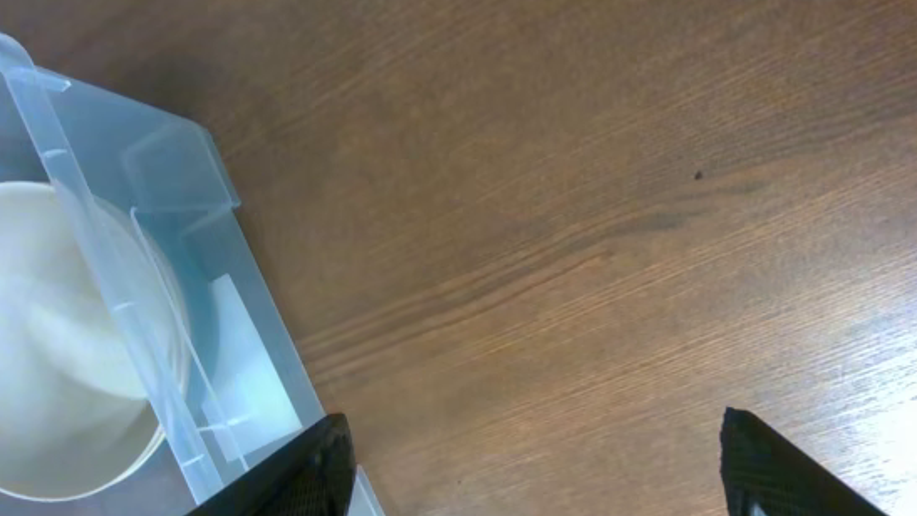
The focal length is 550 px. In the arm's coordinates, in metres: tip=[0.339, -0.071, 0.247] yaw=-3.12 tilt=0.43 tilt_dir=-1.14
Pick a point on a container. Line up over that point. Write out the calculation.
Container: at (121, 154)
Going straight down, the gripper lands at: (597, 284)
Offset right in the image ~ -0.261 m
Offset up in the image ~ 0.076 m
Image right, in the arm's axes = (cos(yaw), sin(yaw)) = (cos(-3.12), sin(-3.12)) = (-1.000, -0.022)
Image up, in the arm's axes = (-sin(yaw), cos(yaw)) = (0.022, -1.000)
Move = offset right * image right + offset up * image up = -0.261 * (-1.000, -0.022) + 0.076 * (0.022, -1.000) = (0.263, -0.070) m
New position = tip + move = (0.339, -0.071) + (0.263, -0.070) = (0.602, -0.141) m
Distance to move = sqrt(0.263**2 + (-0.070)**2) = 0.272 m
Lined up before the move (within 0.02 m)? 0.272 >= 0.02, so no
